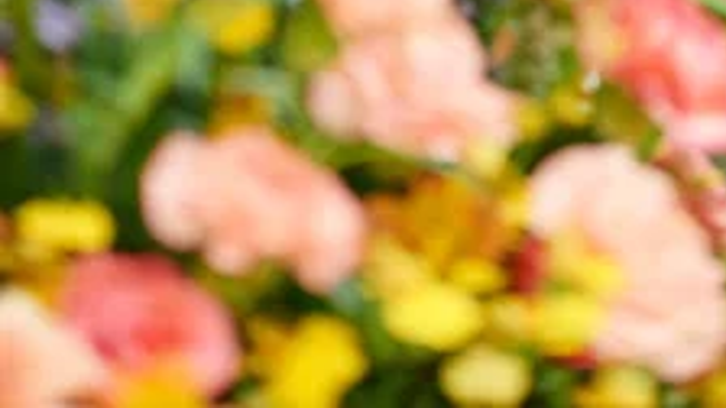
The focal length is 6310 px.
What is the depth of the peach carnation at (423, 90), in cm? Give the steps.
Endpoints: (310, 100), (511, 100)
True size: about 5.0 cm
Apparent size = 511 - 310 = 201 px
Depth = focal length * true size / apparent size = 6310 * 5.0 / 201 = 157.0 cm
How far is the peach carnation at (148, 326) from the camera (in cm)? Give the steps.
Endpoints: (75, 262), (226, 388)
True size: about 4.9 cm
Apparent size = sqrt((226 - 75)^2 + (388 - 262)^2) = 197 px
Depth = focal length * true size / apparent size = 6310 * 4.9 / 197 = 156.9 cm
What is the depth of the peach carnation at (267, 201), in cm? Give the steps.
Endpoints: (152, 156), (358, 261)
True size: about 5.8 cm
Apparent size = sqrt((358 - 152)^2 + (261 - 156)^2) = 231 px
Depth = focal length * true size / apparent size = 6310 * 5.8 / 231 = 158.4 cm
